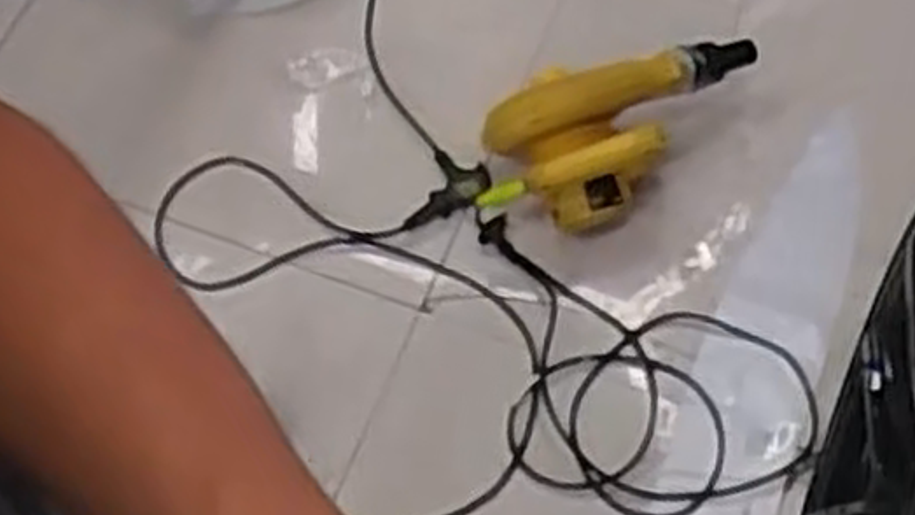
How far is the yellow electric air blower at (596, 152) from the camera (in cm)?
149.9
